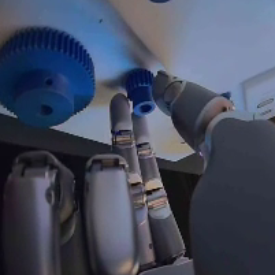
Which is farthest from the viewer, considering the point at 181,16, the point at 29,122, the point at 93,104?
the point at 93,104

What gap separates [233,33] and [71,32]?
3.62 inches

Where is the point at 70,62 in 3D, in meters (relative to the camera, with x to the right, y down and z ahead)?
(-0.037, -0.032, 0.096)

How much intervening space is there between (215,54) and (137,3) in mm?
68

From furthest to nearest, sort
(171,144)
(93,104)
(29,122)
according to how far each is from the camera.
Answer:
1. (171,144)
2. (93,104)
3. (29,122)

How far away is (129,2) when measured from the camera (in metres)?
0.072

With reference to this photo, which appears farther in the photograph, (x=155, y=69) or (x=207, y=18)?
(x=155, y=69)

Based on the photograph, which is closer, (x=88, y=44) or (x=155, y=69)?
(x=88, y=44)

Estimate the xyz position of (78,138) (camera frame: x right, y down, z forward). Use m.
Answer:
(-0.063, 0.001, 0.196)

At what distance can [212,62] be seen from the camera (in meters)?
0.125

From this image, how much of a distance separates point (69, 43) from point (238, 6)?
0.089 meters

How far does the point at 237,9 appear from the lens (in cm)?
7.7

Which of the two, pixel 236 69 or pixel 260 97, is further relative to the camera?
pixel 260 97

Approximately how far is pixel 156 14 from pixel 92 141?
148 mm

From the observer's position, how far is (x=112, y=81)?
0.133 meters

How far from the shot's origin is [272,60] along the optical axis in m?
0.133

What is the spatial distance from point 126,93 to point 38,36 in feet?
0.245

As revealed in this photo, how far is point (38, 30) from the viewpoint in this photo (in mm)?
86

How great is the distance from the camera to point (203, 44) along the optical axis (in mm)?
103

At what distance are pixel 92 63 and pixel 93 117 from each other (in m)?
0.059

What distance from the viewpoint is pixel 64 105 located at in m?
0.109

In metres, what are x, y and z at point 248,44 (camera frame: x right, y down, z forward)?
(0.074, -0.055, 0.107)

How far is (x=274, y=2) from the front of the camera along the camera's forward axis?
0.071 m
